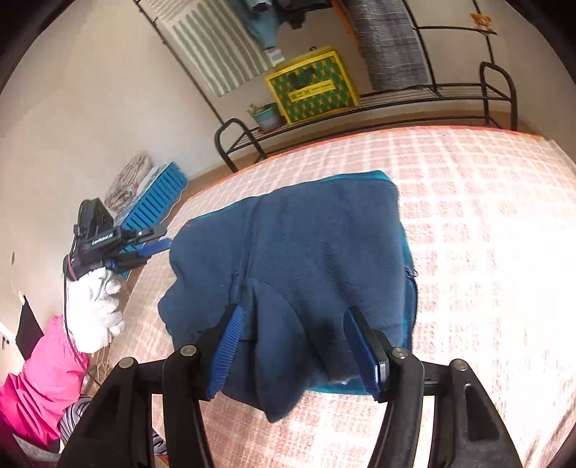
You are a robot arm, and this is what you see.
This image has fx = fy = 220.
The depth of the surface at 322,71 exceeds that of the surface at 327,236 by 46.5 centimetres.
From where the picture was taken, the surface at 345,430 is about 15.2 centimetres away.
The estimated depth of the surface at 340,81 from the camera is 67.2 centimetres.
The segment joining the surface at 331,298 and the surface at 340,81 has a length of 87.9 centimetres.
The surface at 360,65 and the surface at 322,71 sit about 31.1 centimetres from each other.
